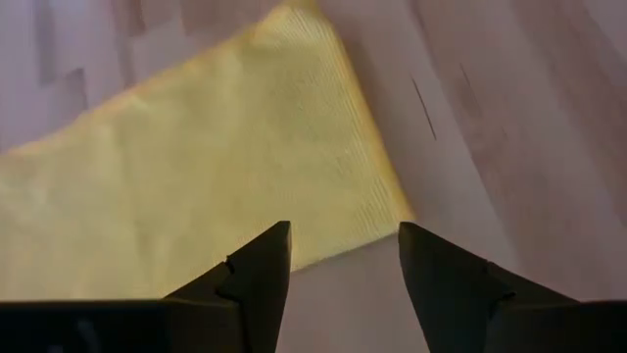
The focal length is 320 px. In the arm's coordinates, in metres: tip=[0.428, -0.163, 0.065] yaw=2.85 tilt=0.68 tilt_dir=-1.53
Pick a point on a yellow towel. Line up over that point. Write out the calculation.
Yellow towel: at (233, 147)
Going straight down, the gripper lands at: (362, 246)
Offset right in the picture ≈ -0.072 m
Offset up in the picture ≈ 0.057 m
Picture right, in the arm's axes = (cos(yaw), sin(yaw)) = (cos(2.85), sin(2.85)) = (-0.958, 0.287)
Picture up, in the arm's axes = (-sin(yaw), cos(yaw)) = (-0.287, -0.958)
Move = offset right · picture right + offset up · picture up = -0.072 · (-0.958, 0.287) + 0.057 · (-0.287, -0.958) = (0.053, -0.075) m
Goal = tip + move = (0.428, -0.163) + (0.053, -0.075) = (0.481, -0.238) m
Distance to move = √(0.053² + (-0.075)²) = 0.092 m
Lined up before the move (within 0.02 m)? 0.092 ≥ 0.02, so no
